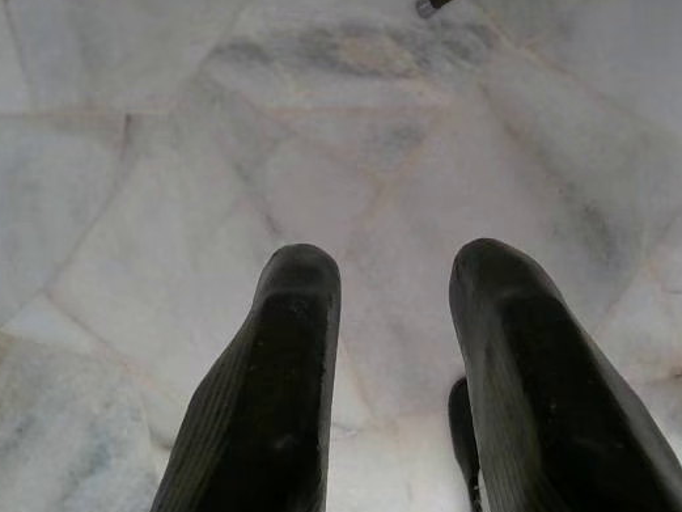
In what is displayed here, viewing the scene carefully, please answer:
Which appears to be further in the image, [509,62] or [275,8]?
[275,8]

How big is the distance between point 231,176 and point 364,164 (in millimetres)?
184

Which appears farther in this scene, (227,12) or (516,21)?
(227,12)

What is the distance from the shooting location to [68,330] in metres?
0.758

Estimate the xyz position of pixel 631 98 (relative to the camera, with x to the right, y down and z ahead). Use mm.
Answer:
(365, -197, 651)

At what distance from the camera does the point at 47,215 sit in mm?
790

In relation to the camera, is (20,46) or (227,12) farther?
(20,46)

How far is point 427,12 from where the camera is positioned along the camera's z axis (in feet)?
2.274

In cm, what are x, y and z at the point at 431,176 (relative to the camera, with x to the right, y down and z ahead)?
(11.6, -10.2, 68.3)

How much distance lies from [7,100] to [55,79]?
87 mm

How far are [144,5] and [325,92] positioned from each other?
0.332 metres

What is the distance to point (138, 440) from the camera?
72.5cm

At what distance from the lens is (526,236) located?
0.657 m

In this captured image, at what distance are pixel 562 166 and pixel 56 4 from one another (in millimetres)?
799

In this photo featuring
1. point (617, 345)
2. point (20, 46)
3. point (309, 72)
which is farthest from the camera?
point (20, 46)

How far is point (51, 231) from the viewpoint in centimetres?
78.5

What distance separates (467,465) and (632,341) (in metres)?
0.246

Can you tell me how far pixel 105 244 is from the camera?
76.3 cm

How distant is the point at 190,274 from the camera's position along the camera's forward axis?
28.88 inches

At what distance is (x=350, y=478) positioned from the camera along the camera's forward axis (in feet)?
2.191

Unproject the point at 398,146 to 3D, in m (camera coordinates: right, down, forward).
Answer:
(0.075, -0.142, 0.693)

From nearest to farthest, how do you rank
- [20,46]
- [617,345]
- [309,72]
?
[617,345] → [309,72] → [20,46]

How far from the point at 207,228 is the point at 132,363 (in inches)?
8.14
